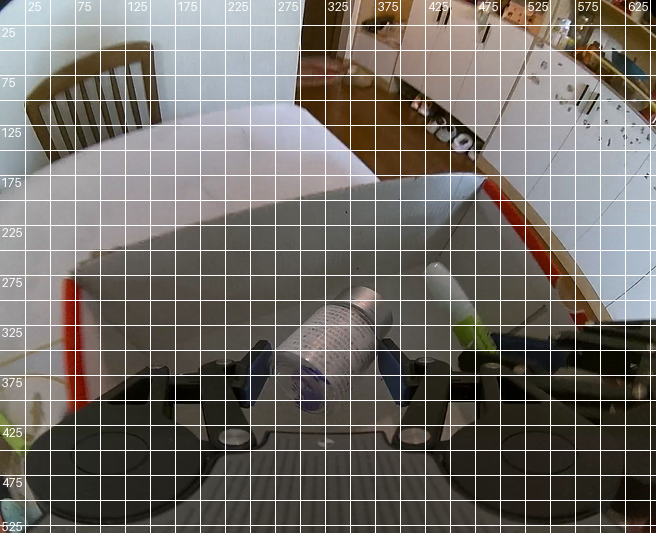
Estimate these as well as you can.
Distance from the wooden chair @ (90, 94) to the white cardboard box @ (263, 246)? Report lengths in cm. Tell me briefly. I get 102.7 cm.
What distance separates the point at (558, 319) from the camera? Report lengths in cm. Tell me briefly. Around 16.3 cm.
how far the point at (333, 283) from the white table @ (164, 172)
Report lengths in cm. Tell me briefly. My estimate is 23.9 cm.
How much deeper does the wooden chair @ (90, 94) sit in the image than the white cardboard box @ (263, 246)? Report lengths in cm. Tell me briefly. Close to 46.9 cm.
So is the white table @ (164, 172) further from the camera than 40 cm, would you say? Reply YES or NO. NO
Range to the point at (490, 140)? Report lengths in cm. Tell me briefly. The depth is 154.3 cm.
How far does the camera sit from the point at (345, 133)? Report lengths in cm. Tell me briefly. Its depth is about 172.0 cm.
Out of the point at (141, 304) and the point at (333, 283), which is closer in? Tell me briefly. That would be the point at (141, 304).
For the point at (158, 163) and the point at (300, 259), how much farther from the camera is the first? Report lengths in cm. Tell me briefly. The point at (158, 163) is 11.8 cm farther back.
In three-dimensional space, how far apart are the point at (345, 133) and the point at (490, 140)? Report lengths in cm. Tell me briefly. It's about 89.9 cm.
